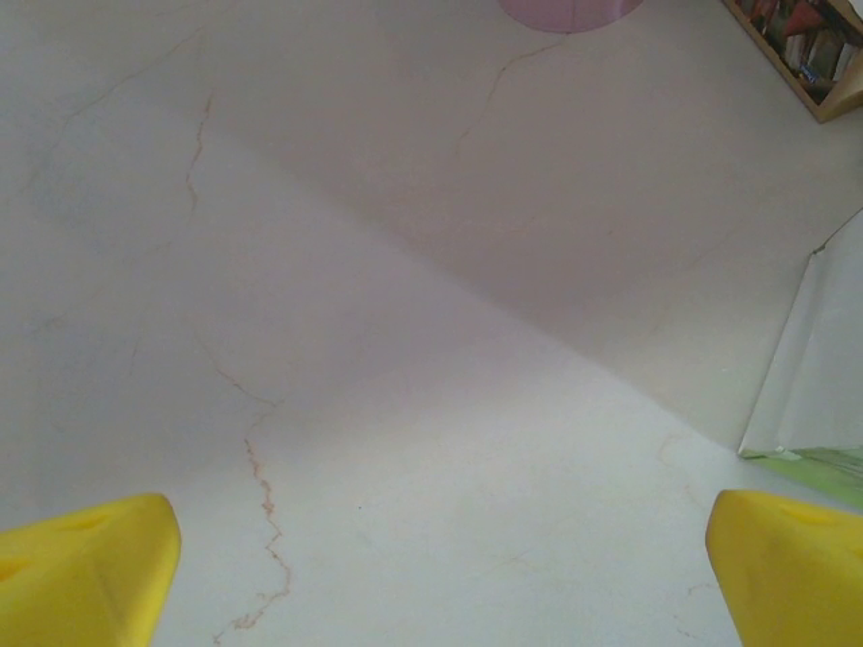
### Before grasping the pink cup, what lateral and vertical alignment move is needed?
right 0.073 meters / up 0.099 meters

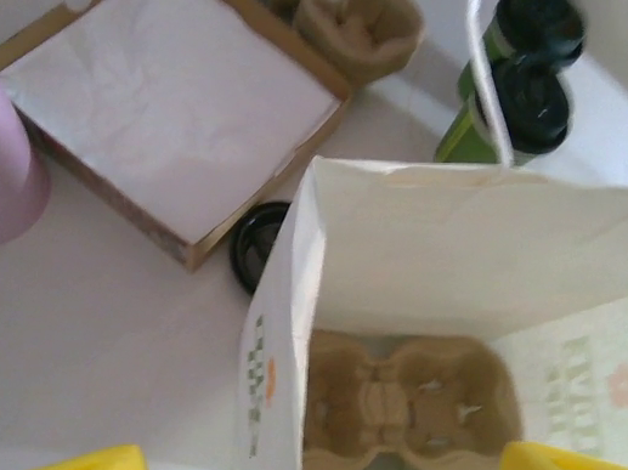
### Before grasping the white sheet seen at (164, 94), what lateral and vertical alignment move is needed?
left 0.130 meters / up 0.048 meters

